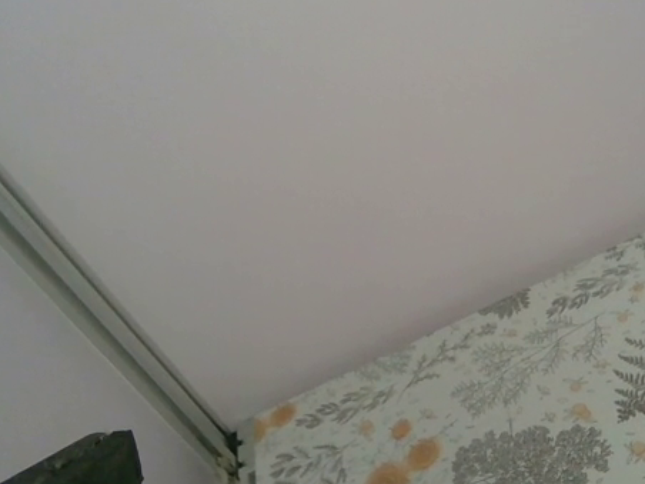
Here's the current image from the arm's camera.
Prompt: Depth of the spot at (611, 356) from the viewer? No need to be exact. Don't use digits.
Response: fifty-two centimetres

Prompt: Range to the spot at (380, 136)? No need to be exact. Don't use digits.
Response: fifty-six centimetres

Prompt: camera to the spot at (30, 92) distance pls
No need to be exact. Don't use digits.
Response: fifty-one centimetres

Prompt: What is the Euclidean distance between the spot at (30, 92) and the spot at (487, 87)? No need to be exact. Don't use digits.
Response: thirty-seven centimetres

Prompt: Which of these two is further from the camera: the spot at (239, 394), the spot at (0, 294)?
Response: the spot at (239, 394)

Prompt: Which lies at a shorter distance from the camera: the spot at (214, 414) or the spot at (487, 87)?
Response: the spot at (487, 87)

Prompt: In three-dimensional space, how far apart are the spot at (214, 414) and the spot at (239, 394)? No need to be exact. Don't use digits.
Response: four centimetres

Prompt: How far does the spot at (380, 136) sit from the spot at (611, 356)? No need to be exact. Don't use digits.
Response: twenty-nine centimetres

